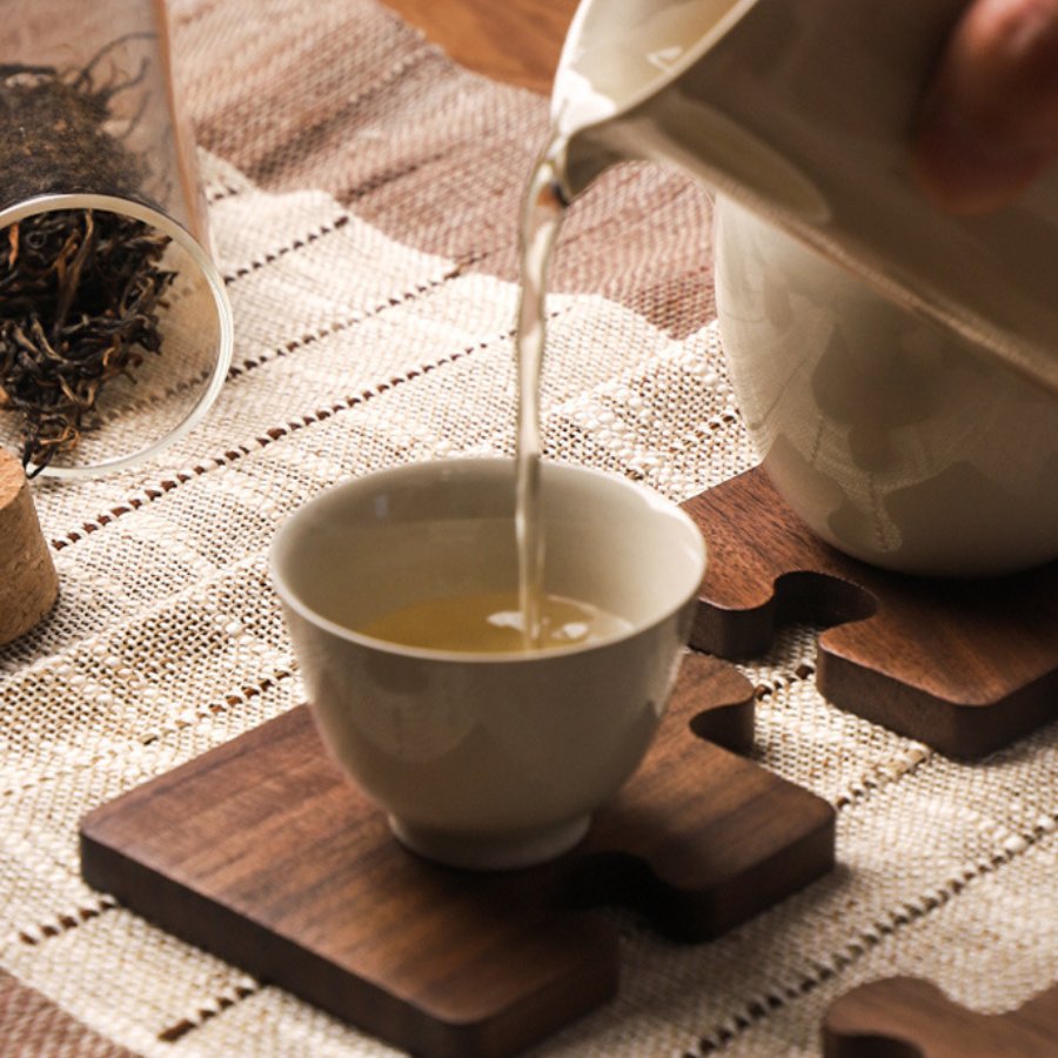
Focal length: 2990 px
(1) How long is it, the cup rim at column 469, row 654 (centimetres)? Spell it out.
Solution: Seven centimetres.
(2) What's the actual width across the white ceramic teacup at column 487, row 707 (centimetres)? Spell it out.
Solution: Seven centimetres.
